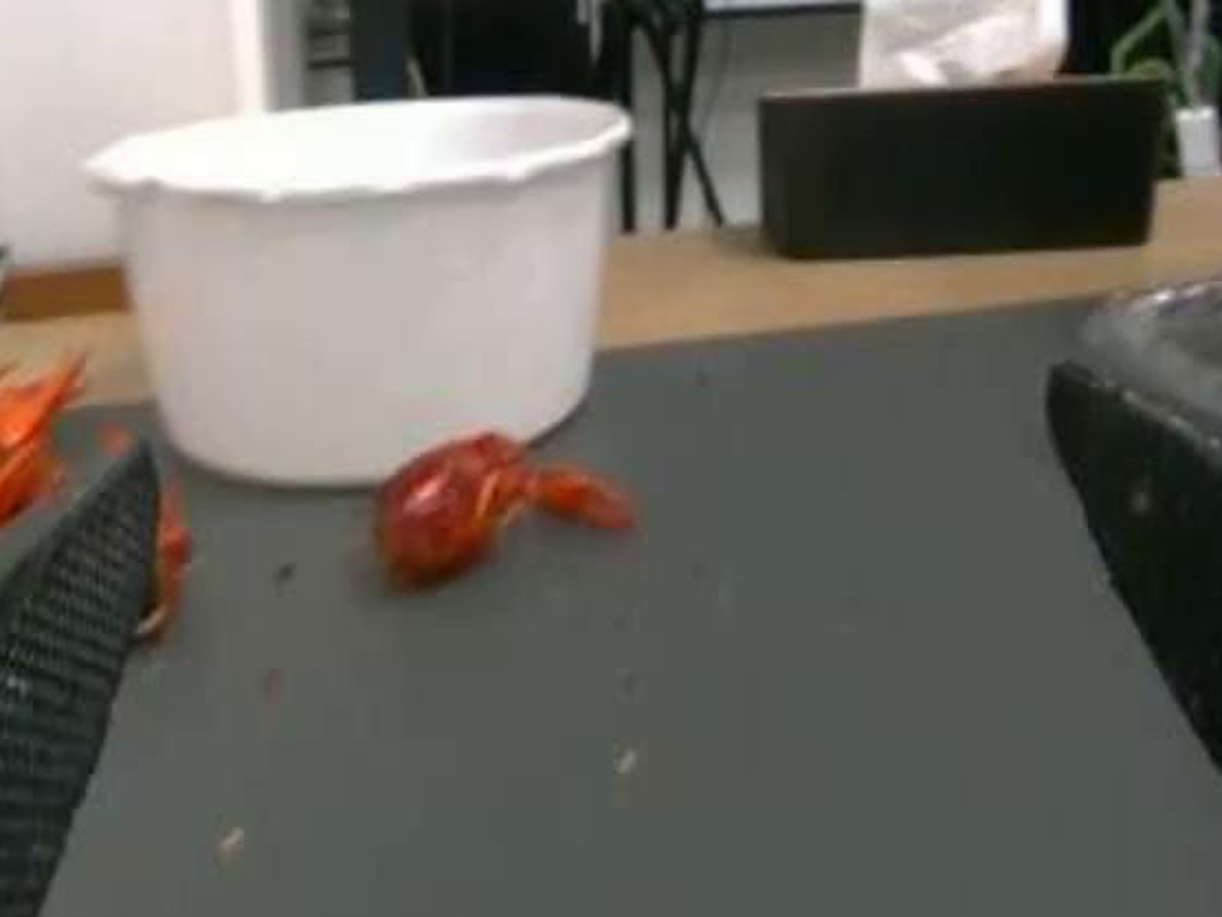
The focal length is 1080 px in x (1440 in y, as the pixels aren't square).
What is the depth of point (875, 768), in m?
0.247
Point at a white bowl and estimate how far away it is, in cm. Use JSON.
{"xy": [365, 282], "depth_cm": 37.0}
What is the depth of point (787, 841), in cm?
23.0
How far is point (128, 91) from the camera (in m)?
0.640
